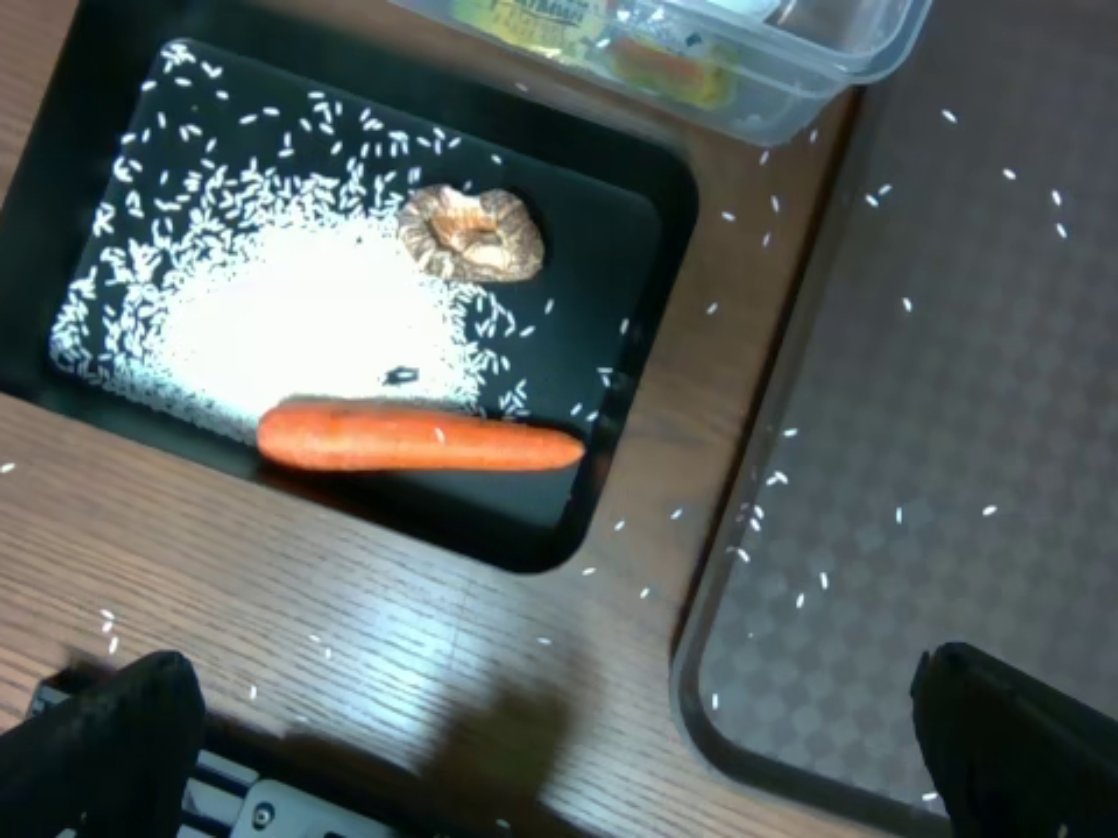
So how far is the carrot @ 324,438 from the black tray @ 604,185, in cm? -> 16.9
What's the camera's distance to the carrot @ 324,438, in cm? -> 31.9
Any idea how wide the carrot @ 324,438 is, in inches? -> 1.0
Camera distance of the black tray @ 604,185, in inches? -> 13.7
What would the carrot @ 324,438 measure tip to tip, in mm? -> 135
